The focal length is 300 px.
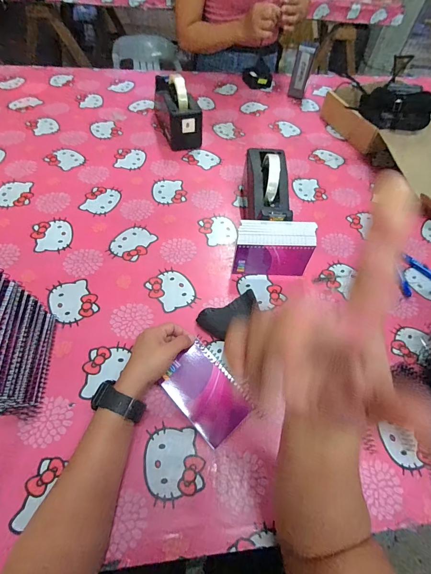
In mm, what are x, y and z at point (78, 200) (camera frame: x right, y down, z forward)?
(-287, -181, 625)

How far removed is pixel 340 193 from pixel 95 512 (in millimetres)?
718

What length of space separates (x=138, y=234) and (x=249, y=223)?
0.729 ft

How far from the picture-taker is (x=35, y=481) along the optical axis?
361 mm

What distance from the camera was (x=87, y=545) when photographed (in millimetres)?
298

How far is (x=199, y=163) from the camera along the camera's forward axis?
28.28 inches

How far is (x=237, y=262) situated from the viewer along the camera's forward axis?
20.66 inches

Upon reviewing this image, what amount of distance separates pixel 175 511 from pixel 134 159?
693 millimetres

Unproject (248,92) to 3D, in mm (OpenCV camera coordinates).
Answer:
(103, -613, 939)

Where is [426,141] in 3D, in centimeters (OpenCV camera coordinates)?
(51.6, -35.6, 72.7)

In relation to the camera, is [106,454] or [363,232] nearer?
[106,454]

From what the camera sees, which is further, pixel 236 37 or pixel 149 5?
pixel 149 5

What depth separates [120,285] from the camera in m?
0.518

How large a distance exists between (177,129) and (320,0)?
1.525 m

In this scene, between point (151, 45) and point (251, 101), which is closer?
point (251, 101)

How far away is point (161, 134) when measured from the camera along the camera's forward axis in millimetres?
778

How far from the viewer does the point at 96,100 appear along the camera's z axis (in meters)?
0.850

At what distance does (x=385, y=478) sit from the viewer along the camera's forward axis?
38.8cm

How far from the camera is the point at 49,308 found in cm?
48.1

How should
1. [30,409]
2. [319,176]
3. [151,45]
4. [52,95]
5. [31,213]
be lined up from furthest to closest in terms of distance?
[151,45] > [52,95] > [319,176] > [31,213] > [30,409]

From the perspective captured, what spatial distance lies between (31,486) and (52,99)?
0.949 meters

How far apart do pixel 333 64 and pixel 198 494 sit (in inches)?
96.69

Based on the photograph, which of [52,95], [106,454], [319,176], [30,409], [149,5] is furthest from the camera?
[149,5]
